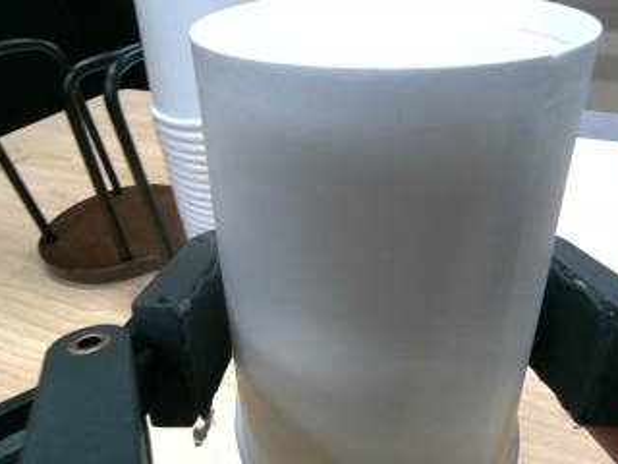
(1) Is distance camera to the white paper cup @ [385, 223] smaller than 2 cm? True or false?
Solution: false
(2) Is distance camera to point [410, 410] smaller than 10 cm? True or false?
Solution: true
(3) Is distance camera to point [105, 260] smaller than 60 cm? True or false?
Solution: true
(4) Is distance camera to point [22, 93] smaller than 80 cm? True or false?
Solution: false
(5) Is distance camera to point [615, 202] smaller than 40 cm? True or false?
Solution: true
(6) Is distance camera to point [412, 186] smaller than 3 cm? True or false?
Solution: false
